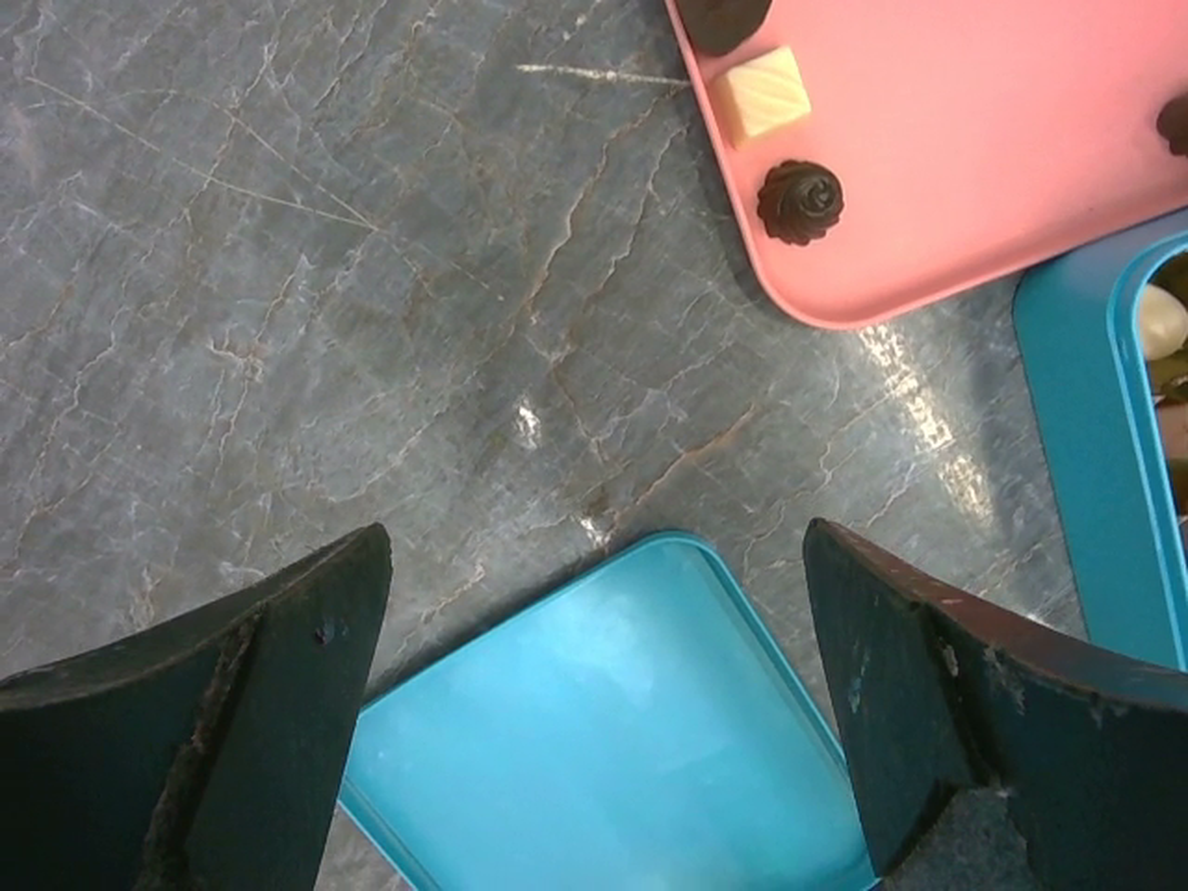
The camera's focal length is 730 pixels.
Hey, could you tell me where the blue lid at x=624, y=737 sits relative to the gripper camera? Give me x, y, z in inches, with the axes defined as x right, y up, z backward. [0.3, -4.8, -11.9]
